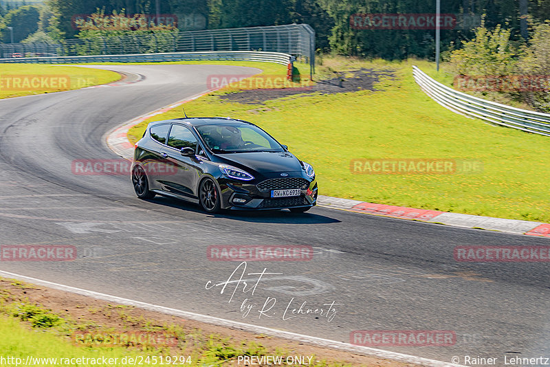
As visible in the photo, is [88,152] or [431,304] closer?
[431,304]

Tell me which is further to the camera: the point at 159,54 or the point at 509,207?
the point at 159,54

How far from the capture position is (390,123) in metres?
28.0

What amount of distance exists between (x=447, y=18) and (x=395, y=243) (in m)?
55.9

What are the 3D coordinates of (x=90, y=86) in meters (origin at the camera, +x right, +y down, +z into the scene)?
(-10.42, -5.45, 36.69)

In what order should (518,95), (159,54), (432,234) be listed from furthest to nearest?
(159,54), (518,95), (432,234)

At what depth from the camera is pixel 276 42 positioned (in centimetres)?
5441

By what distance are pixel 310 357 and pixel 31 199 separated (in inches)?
346

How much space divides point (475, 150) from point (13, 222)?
1669 cm

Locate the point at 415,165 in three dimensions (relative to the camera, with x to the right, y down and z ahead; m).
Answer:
(4.21, -0.55, 19.47)

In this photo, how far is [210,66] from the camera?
49.6m

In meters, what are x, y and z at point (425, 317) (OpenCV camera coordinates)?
(1.59, 1.42, 6.89)

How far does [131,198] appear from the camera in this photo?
13.5 m

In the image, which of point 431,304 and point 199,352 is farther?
point 431,304

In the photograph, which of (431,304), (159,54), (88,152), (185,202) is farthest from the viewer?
(159,54)

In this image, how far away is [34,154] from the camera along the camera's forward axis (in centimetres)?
1859

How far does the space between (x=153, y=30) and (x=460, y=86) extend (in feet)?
151

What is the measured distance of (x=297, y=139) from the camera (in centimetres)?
2312

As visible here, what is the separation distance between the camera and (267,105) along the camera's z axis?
30.0 metres

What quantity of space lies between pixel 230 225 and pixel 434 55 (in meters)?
54.7

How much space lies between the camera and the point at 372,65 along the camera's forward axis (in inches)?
1937

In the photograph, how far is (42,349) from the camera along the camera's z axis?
212 inches

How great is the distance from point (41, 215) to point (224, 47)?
2186 inches
